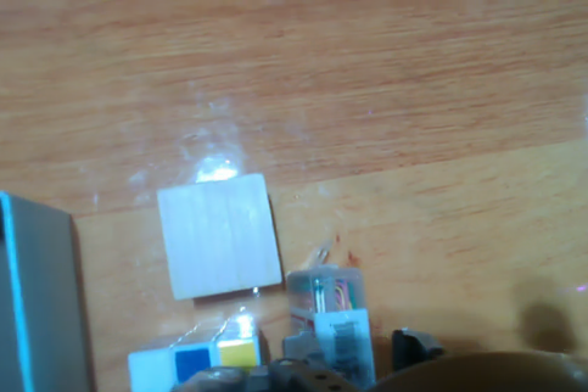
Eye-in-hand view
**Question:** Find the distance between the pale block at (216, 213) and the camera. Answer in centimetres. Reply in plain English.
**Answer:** The distance from the camera to the pale block at (216, 213) is 24.1 cm.

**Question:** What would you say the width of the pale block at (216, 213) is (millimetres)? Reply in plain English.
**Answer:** The span of the pale block at (216, 213) from edge to edge is 47 mm.

